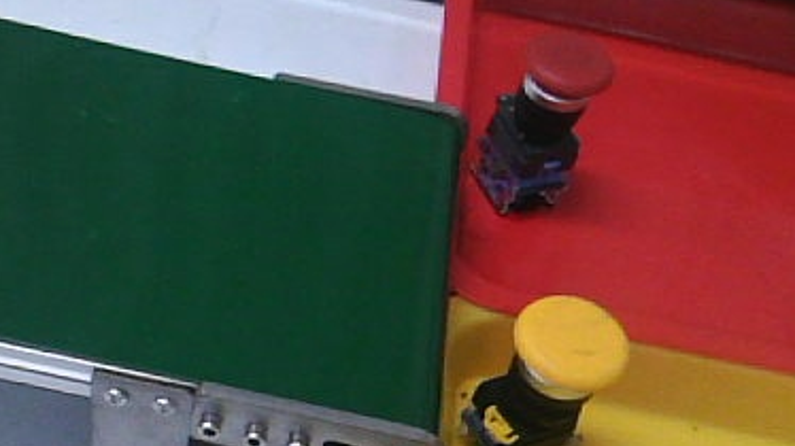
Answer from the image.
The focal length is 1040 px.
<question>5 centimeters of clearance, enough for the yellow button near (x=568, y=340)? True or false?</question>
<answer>true</answer>
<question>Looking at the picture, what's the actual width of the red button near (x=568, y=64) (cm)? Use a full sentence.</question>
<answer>Measured across, the red button near (x=568, y=64) comes to 3.5 centimeters.</answer>
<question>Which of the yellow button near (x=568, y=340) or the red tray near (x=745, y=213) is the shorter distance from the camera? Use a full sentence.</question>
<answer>Looking at the yellow button near (x=568, y=340) and the red tray near (x=745, y=213), what sits nearer the lens is the yellow button.</answer>
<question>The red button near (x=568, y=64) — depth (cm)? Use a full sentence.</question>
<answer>Seen from the camera, the red button near (x=568, y=64) lies at a depth of 42.9 centimeters.</answer>
